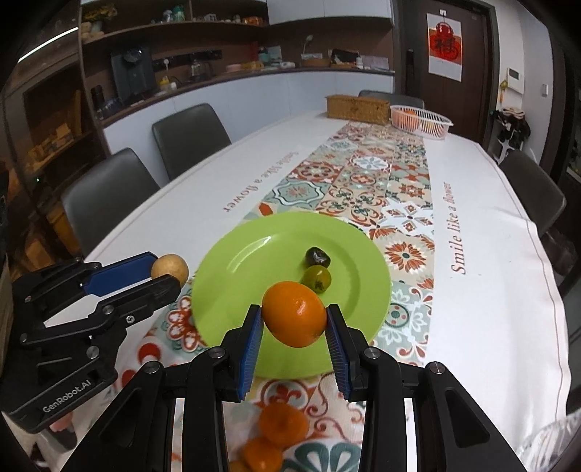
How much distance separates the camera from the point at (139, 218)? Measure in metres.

0.404 metres

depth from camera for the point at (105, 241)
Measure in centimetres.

35.5 centimetres

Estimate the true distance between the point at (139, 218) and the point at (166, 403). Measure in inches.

18.5 inches

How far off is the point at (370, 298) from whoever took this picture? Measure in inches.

8.4 inches

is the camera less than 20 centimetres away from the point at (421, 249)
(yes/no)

no

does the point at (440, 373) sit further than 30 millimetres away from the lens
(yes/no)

yes

